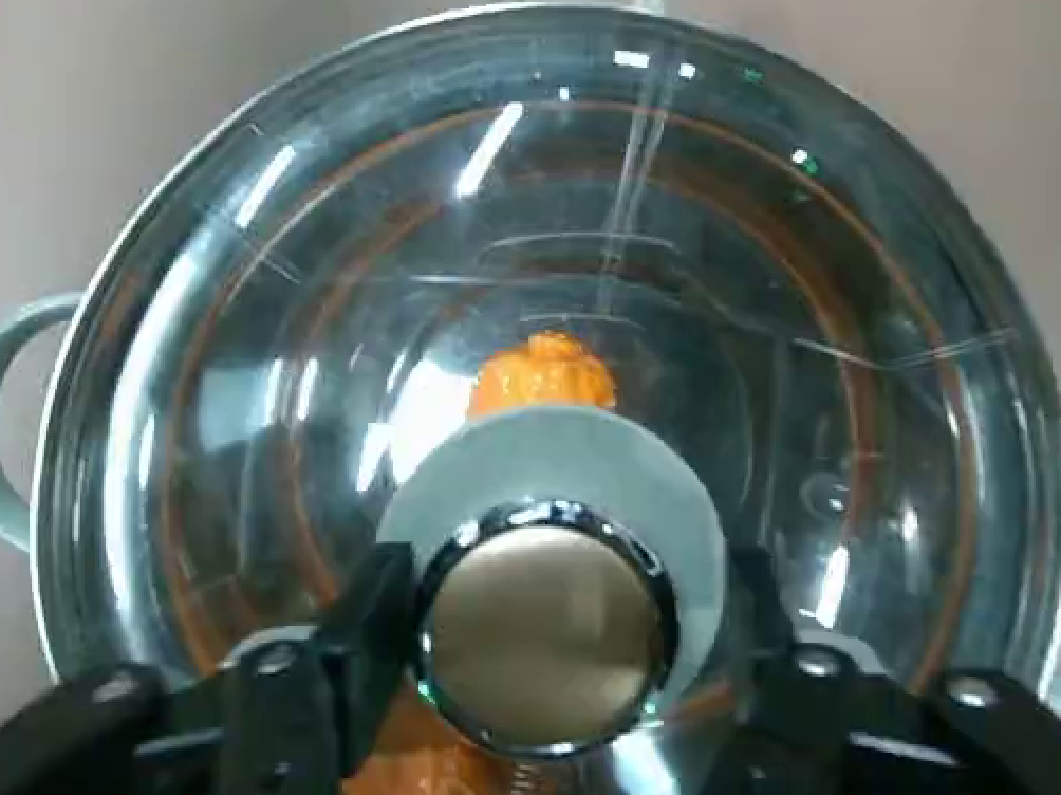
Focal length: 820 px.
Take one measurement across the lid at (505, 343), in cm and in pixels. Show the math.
Physical span ≈ 22.0 cm
Edge pixels: (70, 338), (1040, 350)
Apparent span = √((1040 - 70)² + (350 - 338)²) = 970 px
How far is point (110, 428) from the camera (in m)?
0.188
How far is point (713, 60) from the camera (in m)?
0.195
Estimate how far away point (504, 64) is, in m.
0.195
